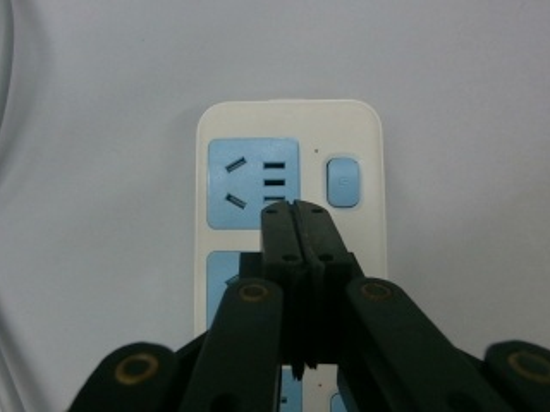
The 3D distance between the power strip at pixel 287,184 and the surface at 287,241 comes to 53 mm.
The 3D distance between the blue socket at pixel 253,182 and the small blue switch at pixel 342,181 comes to 33 mm.
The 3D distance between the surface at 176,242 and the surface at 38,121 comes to 89 mm.
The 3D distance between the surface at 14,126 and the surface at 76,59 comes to 44 mm.
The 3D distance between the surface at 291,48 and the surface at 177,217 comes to 94 mm.
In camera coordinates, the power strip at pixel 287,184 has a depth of 139 mm.
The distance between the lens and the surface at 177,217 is 168 mm.
